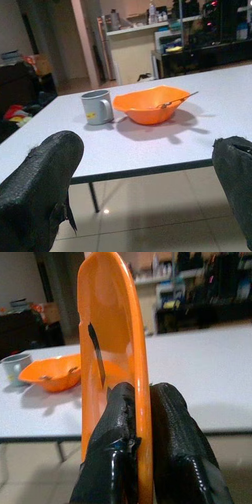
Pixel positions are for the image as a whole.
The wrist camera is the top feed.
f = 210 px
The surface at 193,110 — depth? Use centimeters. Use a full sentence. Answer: The surface at 193,110 appears at a camera distance of 55 cm.
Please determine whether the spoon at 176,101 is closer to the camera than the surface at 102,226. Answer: Yes.
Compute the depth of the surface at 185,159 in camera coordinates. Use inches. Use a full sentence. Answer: Along the camera's viewing axis, the surface at 185,159 is 15 in out.
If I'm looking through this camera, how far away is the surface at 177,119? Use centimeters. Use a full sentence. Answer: The surface at 177,119 is at a depth of 52 cm.
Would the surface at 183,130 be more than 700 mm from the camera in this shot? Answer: No.
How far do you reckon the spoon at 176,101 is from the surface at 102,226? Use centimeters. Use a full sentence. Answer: The Euclidean distance from the spoon at 176,101 to the surface at 102,226 measures 80 cm.
